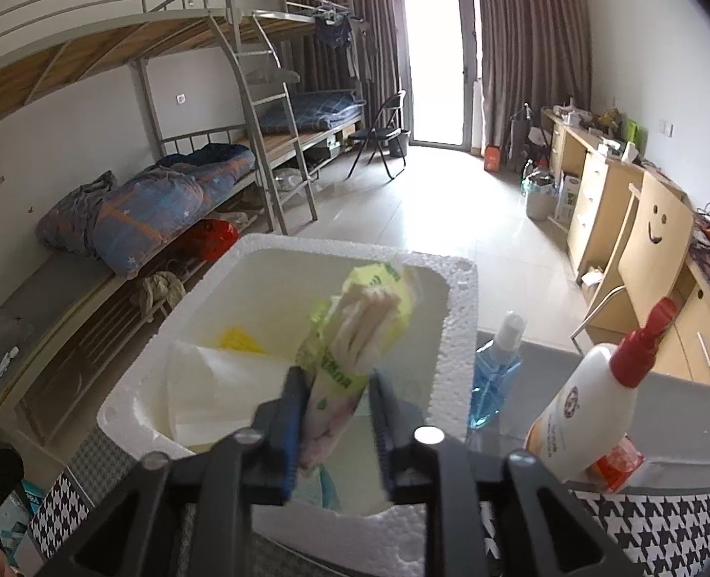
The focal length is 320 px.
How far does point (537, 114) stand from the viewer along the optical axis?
2.447 meters

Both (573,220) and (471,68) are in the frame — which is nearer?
(573,220)

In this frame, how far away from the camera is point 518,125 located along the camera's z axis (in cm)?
232.4

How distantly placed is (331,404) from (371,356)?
2.2 cm

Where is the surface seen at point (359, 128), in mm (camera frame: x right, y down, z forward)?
(64, -1762, 3146)

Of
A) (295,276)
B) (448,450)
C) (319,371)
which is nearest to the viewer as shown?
(448,450)

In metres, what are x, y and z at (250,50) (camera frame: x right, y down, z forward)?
(-1.050, -2.515, 2.469)

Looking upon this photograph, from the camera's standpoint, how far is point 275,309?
0.753 ft

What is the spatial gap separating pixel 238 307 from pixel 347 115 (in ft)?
10.375

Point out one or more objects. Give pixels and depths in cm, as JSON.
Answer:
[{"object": "foam box", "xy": [460, 337], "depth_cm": 14.7}, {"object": "white bottle", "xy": [575, 408], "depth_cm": 15.7}]

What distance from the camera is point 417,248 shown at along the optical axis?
6.008 ft

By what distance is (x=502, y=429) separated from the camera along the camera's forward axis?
0.845 feet

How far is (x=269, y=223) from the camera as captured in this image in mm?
2058

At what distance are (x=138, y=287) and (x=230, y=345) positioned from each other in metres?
1.549

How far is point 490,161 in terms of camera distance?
107.41 inches

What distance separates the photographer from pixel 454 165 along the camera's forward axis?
288.8cm

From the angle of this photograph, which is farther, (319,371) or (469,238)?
(469,238)

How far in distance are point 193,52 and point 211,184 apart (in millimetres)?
1746
